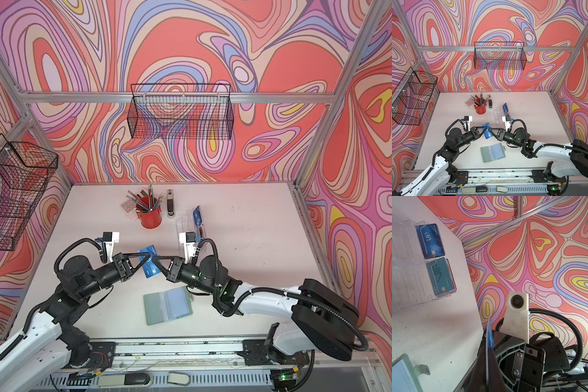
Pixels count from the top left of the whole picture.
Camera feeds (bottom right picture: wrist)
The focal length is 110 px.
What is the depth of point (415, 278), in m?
0.335
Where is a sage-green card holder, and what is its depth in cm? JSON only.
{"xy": [392, 377], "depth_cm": 21.7}
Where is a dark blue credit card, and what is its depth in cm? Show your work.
Position in the image: (431, 241)
Endpoints: (425, 224), (435, 257)
Span in pixels = sqrt((435 - 425)**2 + (257 - 224)**2) = 34 px
Actual span ~ 9.0 cm
Depth = focal length * actual span / span in pixels = 110 * 9.0 / 34 = 29.1 cm
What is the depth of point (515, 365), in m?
0.150
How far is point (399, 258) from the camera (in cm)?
30.3
